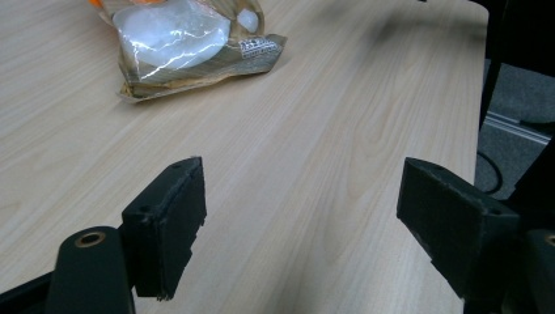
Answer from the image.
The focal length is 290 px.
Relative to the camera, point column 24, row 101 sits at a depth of 210 mm.
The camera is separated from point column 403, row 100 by 237 mm.
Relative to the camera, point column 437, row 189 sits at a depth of 81 mm.
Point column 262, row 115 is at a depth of 215 mm.
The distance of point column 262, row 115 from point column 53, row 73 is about 177 mm.
